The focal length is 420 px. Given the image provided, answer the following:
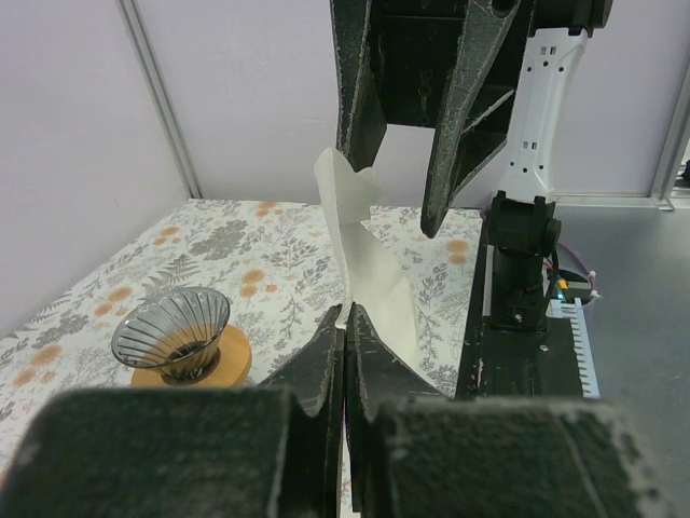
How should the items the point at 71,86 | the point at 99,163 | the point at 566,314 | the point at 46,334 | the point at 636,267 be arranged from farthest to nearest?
the point at 99,163 > the point at 71,86 > the point at 46,334 > the point at 636,267 > the point at 566,314

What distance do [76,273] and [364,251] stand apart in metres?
0.823

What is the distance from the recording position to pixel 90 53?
0.790 m

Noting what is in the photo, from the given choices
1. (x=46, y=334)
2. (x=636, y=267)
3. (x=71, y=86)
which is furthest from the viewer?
(x=71, y=86)

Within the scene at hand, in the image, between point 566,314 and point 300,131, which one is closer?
point 566,314

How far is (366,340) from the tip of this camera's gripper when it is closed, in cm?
4.2

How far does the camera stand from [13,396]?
1.857ft

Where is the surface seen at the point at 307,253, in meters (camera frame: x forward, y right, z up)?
(0.772, -0.080, 0.013)

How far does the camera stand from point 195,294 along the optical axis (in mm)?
439

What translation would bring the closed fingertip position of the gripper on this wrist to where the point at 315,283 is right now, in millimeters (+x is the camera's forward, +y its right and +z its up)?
(543, -57, -18)

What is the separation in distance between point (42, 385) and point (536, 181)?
704 mm

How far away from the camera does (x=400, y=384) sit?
81mm

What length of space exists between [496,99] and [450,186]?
52mm

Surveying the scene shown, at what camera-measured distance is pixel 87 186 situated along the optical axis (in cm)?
80.8

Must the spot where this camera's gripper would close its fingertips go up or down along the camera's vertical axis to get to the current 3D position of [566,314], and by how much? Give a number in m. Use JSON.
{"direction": "down", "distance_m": 0.053}

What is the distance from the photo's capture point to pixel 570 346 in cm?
51.4

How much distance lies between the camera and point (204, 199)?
3.581 feet

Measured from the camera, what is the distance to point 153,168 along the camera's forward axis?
37.73 inches

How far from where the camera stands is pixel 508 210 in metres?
0.534

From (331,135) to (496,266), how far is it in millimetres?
472

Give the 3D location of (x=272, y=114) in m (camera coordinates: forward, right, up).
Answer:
(0.913, -0.172, 0.314)

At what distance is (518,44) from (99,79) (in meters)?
0.893

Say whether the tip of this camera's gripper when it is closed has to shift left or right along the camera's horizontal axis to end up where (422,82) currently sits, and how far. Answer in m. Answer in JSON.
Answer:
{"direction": "right", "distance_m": 0.034}

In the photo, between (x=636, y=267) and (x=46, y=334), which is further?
(x=46, y=334)

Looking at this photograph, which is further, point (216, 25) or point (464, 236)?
point (216, 25)

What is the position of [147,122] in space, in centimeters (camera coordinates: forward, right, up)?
(93.2, -45.4, 30.6)

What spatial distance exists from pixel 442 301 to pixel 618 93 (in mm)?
476
